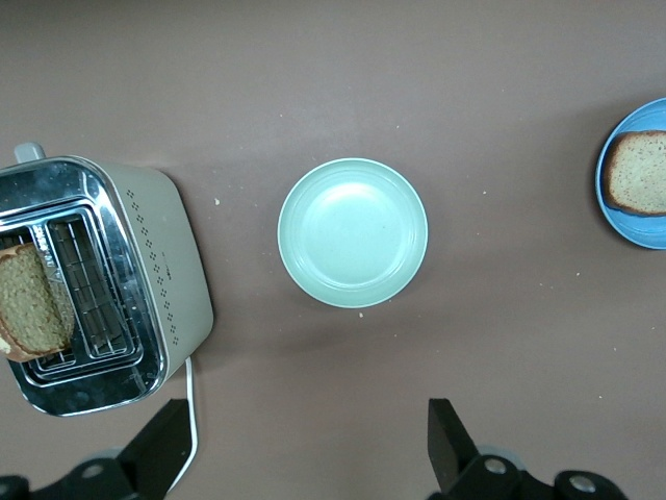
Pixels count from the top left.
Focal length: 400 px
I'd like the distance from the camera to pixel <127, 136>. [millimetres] about 535 mm
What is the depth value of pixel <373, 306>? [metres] about 0.570 m
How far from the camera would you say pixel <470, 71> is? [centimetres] about 52.7 cm
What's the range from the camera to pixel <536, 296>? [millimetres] about 570 mm
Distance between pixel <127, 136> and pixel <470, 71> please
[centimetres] about 46.4 cm
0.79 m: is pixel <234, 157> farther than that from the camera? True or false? false
